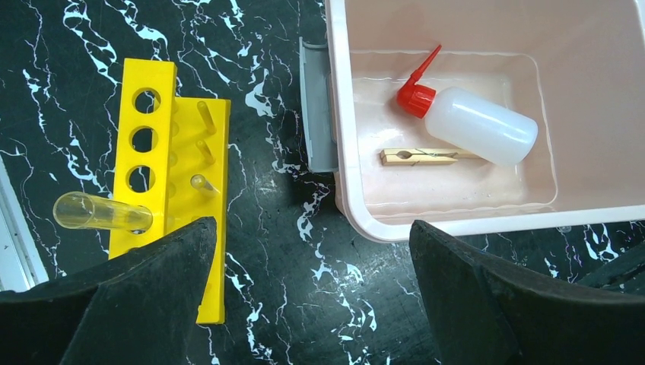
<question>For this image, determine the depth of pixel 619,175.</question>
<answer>It's roughly 12.0 inches from the lens.</answer>
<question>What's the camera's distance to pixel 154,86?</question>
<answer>Depth: 10.4 inches.</answer>
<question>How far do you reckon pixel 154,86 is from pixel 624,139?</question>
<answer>They're about 16.5 inches apart.</answer>
